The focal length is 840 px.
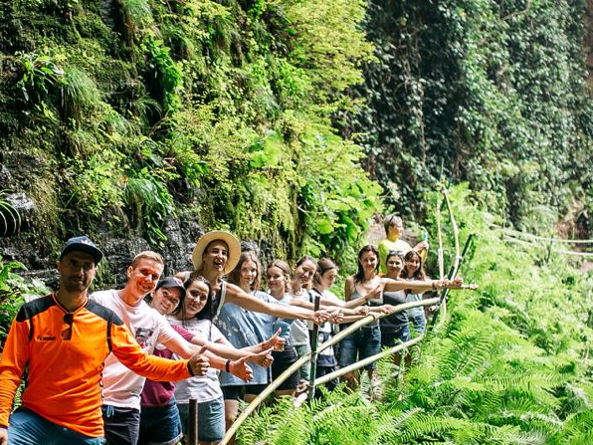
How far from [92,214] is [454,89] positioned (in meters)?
12.4

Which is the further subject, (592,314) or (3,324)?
(592,314)

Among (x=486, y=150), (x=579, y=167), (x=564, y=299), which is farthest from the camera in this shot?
(x=579, y=167)

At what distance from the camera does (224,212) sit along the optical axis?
32.0 feet

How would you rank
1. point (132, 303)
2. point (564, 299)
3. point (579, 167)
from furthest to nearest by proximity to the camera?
1. point (579, 167)
2. point (564, 299)
3. point (132, 303)

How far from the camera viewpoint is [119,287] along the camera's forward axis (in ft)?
25.5

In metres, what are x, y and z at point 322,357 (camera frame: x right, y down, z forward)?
(0.24, 1.27, 7.88)

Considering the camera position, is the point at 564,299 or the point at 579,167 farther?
the point at 579,167

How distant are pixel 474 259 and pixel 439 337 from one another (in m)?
4.74

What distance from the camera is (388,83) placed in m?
17.1

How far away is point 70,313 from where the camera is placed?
4.36m

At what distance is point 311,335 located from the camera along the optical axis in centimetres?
697

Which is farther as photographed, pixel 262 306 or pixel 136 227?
pixel 136 227

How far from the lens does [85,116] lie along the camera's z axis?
8112 millimetres

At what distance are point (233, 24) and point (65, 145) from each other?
185 inches

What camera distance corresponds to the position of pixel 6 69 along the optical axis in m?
7.70

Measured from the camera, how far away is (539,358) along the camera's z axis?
31.6 feet

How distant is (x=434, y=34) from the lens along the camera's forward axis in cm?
1834

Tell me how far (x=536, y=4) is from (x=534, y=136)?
382 centimetres

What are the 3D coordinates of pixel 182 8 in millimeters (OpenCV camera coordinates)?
(-1441, -2681, 10584)

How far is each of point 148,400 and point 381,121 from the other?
484 inches

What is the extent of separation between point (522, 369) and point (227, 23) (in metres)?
5.94

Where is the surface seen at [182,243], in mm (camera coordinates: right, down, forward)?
(-1200, 220, 8749)
